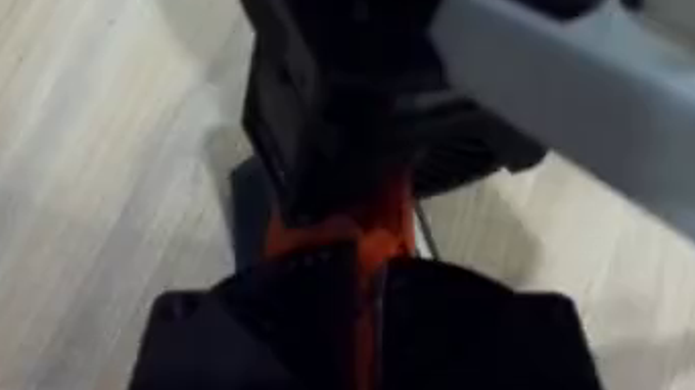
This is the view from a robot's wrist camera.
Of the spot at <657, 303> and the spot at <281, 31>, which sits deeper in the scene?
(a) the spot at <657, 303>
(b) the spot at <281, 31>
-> a
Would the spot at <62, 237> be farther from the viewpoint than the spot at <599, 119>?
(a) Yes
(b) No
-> a
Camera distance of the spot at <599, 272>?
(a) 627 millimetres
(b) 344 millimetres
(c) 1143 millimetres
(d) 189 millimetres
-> b
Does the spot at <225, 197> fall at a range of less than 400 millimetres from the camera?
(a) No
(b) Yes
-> b
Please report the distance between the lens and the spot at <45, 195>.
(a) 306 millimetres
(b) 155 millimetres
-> a
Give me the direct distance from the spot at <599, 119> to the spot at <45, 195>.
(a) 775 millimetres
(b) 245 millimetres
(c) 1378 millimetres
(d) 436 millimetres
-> b
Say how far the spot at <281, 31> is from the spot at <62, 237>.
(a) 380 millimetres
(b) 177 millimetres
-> b
